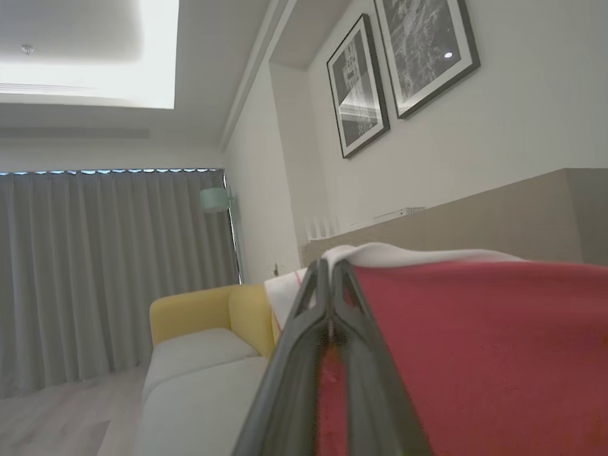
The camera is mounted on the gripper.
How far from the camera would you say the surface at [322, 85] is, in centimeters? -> 209.7
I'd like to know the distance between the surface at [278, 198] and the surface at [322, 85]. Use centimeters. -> 82.2
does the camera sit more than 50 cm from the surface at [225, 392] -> Yes.
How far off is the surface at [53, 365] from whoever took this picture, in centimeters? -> 297.4
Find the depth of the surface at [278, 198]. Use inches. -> 89.9
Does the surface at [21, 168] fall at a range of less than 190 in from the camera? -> Yes.
